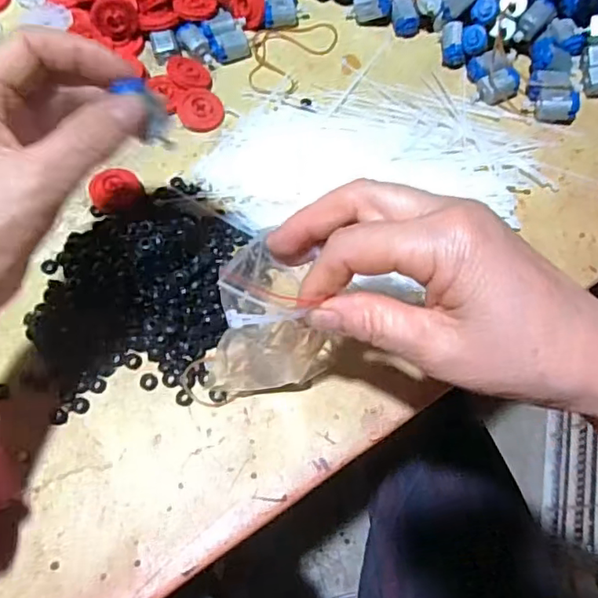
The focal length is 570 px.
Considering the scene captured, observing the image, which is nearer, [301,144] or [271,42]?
[301,144]

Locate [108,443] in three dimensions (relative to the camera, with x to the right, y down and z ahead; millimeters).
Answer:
(-110, 83, 327)

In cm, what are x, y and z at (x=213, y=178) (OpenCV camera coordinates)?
(-5.8, -8.2, 38.6)

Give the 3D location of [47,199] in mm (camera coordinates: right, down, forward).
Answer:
(-103, -41, 232)

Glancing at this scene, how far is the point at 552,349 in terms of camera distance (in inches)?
7.83

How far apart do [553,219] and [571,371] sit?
0.680 ft

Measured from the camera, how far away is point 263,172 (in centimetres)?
38.4

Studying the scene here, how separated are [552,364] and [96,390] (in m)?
0.253

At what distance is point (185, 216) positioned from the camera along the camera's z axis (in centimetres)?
37.6

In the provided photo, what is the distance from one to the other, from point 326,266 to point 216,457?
0.500 feet

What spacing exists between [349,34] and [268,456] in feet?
1.068

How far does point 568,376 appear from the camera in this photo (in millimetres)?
199

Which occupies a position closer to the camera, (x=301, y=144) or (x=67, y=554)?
(x=67, y=554)

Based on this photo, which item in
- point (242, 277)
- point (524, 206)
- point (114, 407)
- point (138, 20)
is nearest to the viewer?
point (242, 277)

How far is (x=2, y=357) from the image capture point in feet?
1.155

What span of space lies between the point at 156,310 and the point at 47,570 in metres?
0.150

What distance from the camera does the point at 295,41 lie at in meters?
0.440

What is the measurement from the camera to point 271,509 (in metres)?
0.311

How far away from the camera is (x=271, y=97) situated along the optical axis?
0.412 m

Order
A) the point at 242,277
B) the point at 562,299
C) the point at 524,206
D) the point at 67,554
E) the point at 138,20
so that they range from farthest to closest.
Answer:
the point at 138,20 > the point at 524,206 > the point at 67,554 > the point at 242,277 > the point at 562,299

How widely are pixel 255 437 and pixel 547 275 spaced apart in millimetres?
188

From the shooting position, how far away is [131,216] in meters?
0.374

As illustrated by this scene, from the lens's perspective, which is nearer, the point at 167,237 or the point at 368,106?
the point at 167,237
